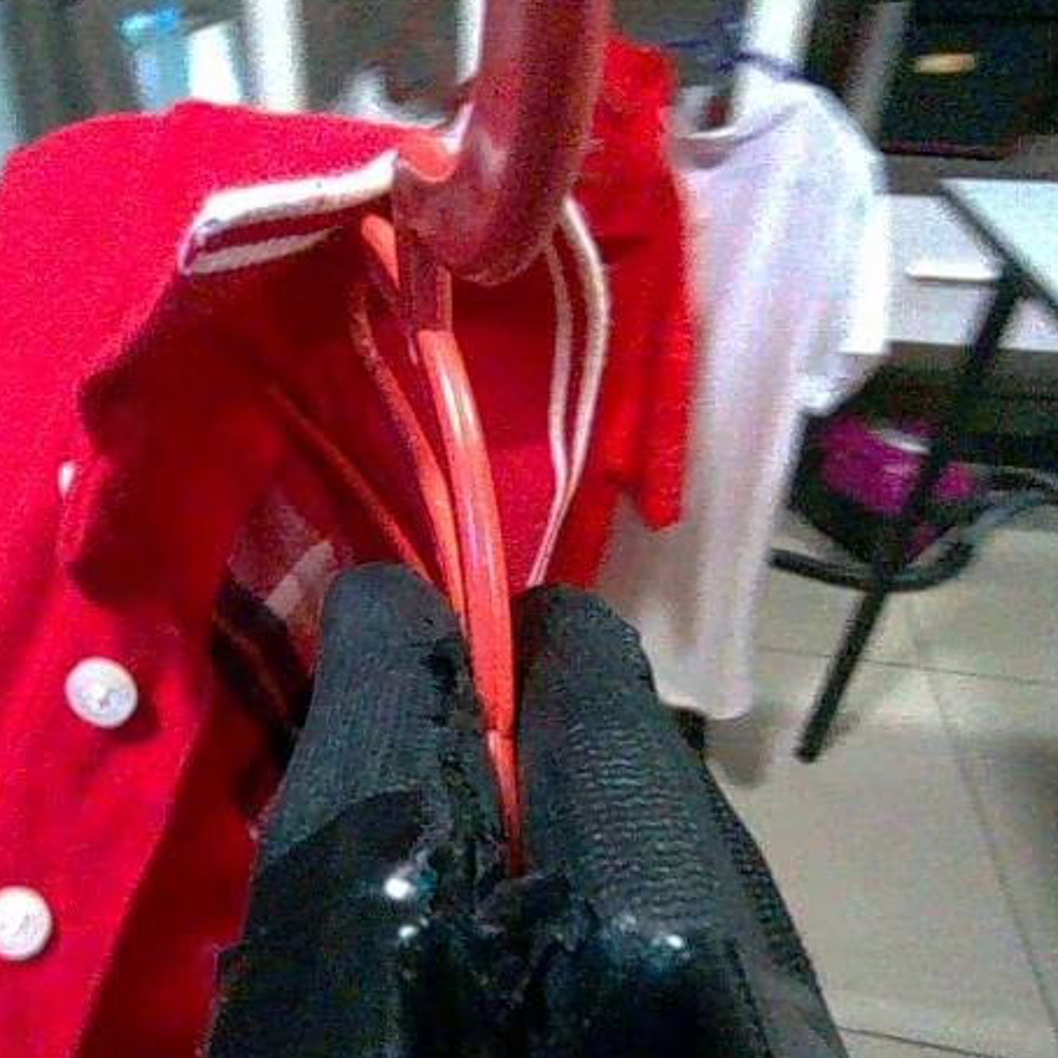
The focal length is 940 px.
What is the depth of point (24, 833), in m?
0.14
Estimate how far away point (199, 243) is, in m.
0.09
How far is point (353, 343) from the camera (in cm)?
11.3
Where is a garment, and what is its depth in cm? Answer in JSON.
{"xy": [788, 241], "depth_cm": 72.1}
